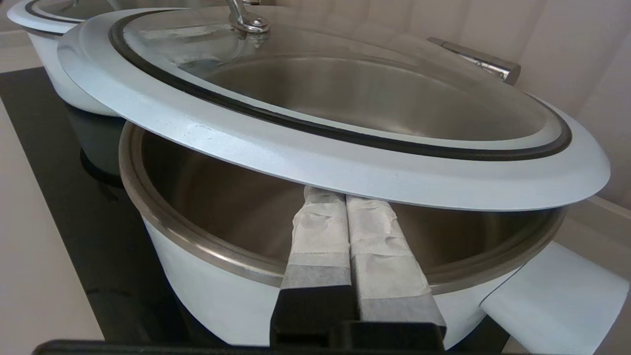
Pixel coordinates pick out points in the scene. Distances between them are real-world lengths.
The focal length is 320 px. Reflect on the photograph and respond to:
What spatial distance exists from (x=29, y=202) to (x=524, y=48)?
55.2 centimetres

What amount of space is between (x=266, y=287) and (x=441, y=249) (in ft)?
0.585

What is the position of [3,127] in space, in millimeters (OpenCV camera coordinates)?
(-423, -69, 422)

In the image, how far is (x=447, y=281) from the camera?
141 mm

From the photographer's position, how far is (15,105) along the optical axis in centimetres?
46.4

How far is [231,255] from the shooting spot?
5.34 inches

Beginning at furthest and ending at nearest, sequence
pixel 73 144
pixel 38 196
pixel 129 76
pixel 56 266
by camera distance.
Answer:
pixel 73 144
pixel 38 196
pixel 56 266
pixel 129 76

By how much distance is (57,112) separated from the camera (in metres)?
0.453

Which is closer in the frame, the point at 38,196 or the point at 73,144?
the point at 38,196

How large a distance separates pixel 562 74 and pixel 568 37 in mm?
37

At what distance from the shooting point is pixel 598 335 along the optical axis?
0.485ft

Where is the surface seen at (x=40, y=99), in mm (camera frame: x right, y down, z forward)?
(-426, -121, 481)

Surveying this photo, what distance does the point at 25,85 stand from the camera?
0.517 m

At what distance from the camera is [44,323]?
222 millimetres

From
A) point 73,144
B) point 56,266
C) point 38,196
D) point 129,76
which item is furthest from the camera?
point 73,144

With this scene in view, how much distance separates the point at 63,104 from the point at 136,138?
0.404 metres

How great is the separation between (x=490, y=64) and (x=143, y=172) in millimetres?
342

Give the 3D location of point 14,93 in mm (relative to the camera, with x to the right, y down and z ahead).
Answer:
(-475, -133, 491)

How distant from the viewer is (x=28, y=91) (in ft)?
1.637

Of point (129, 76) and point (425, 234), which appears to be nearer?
point (129, 76)

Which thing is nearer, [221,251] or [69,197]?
[221,251]

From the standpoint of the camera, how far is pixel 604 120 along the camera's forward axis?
327 mm

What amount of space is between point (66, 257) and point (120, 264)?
0.159 feet
